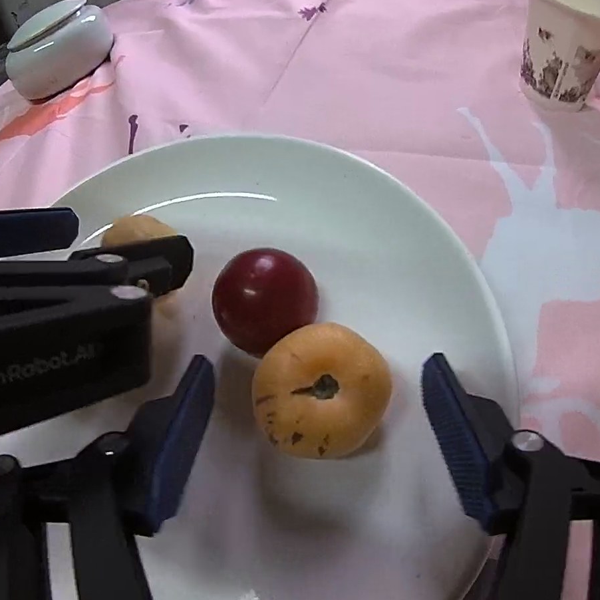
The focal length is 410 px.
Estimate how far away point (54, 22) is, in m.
0.31
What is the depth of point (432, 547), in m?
0.10
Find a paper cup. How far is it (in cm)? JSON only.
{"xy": [571, 29], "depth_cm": 18.4}
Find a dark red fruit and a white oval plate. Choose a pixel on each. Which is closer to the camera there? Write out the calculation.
Dark red fruit: at (265, 296), depth ≈ 14.0 cm
White oval plate: at (291, 573), depth ≈ 11.1 cm
Compare the depths: 11.1 < 14.0
Answer: white oval plate
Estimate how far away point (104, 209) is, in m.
0.20
